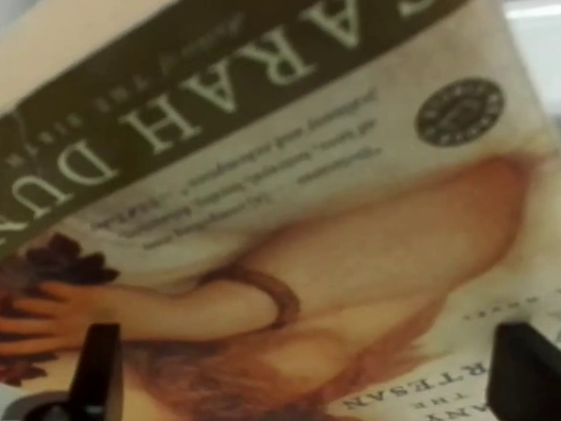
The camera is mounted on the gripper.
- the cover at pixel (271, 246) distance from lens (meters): 0.134
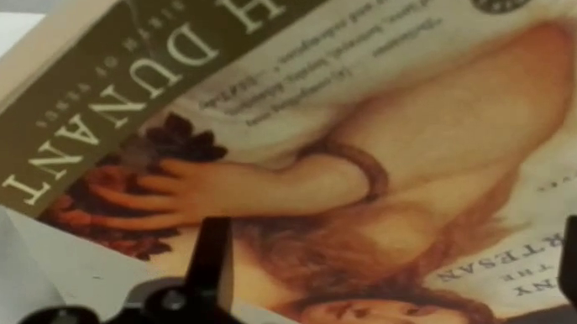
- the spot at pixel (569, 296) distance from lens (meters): 0.158
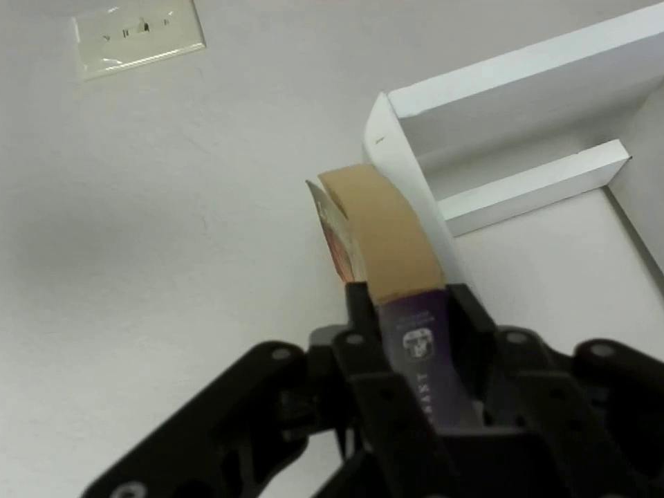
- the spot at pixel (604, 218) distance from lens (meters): 0.443
